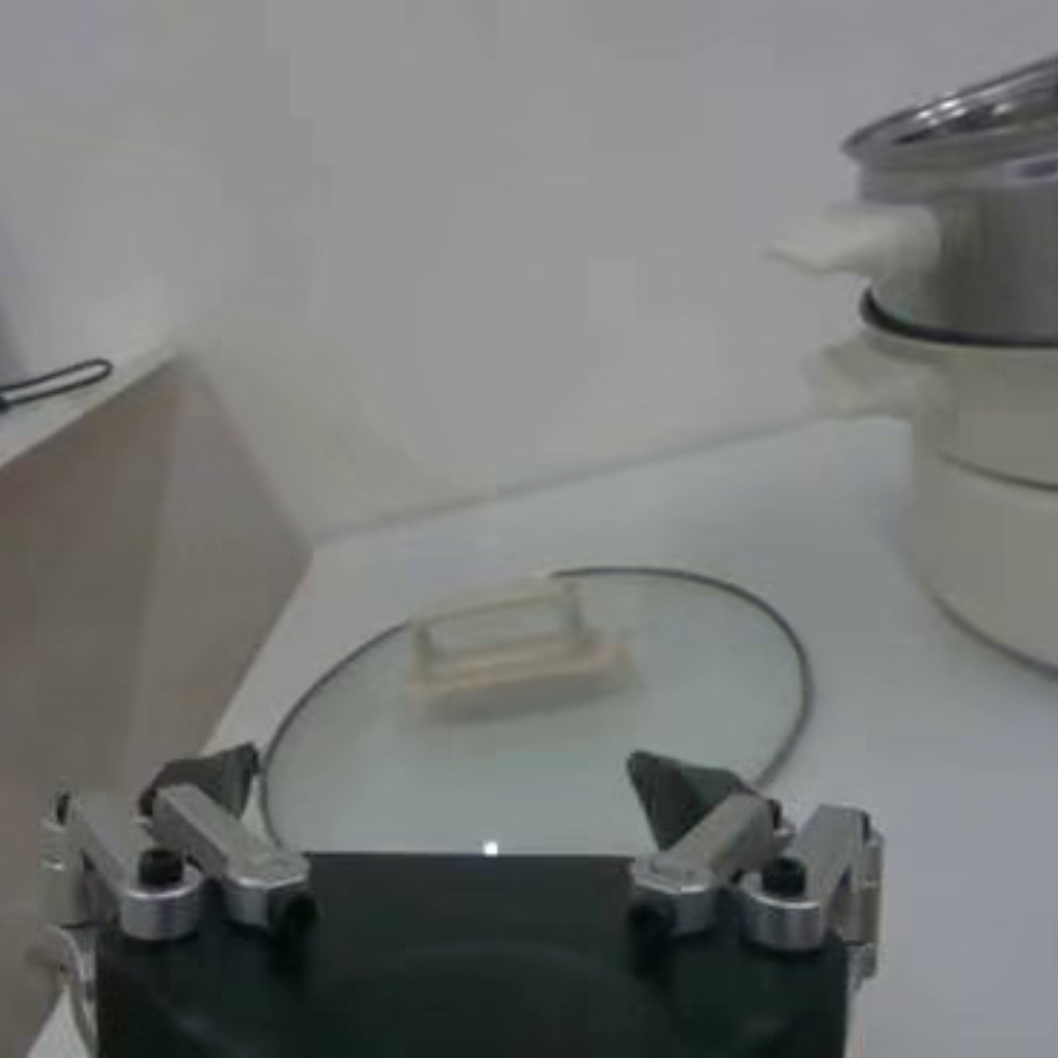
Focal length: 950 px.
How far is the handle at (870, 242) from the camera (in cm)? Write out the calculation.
Actual size ≈ 6.2 cm
Opposite edges: (780, 242), (938, 242)
Size in pixels = 938 - 780 = 158 px
Depth = focal length × actual size / size in pixels = 950 × 6.2 / 158 = 37.3 cm
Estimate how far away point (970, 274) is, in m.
0.335
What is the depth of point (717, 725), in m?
0.434
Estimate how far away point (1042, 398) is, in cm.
33.2
